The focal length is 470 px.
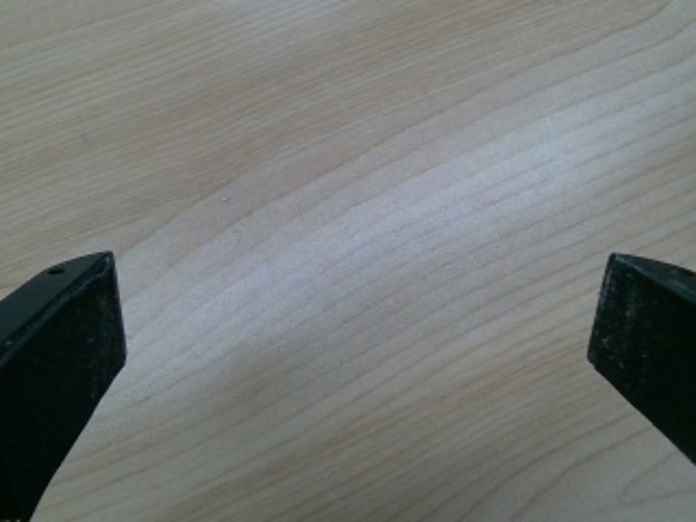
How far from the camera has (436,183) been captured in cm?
15.9

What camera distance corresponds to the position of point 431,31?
0.569ft

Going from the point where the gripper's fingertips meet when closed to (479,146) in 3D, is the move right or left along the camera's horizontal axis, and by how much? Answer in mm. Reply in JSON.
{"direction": "right", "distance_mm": 44}

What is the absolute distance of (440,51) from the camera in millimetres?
171

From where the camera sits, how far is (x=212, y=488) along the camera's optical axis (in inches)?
5.35

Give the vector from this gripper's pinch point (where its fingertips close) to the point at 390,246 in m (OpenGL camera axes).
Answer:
(0.013, 0.007, -0.042)

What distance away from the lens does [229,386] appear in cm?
14.3

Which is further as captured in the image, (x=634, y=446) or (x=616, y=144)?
(x=616, y=144)

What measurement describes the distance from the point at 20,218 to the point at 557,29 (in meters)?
0.201

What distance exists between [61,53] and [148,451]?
151mm

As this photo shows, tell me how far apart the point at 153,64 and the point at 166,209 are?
0.194ft

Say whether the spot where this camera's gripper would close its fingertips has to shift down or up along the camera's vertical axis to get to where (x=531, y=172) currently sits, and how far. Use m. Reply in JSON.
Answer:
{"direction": "up", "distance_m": 0.031}

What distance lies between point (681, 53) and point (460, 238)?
0.101 meters

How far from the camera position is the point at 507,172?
0.524 ft

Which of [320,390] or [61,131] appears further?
[61,131]

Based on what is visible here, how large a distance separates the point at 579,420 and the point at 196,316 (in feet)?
0.389

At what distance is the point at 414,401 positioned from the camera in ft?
0.468

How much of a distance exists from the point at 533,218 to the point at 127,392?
5.51 inches

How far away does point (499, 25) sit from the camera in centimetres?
17.4

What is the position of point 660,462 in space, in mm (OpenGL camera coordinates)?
(86, -56, -138)

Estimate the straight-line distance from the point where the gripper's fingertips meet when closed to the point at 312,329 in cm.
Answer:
4.2

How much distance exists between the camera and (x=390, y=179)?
0.160 metres

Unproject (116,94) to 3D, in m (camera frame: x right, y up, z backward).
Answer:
(-0.086, 0.062, -0.168)

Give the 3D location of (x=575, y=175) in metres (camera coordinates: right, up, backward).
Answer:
(0.073, 0.028, -0.159)
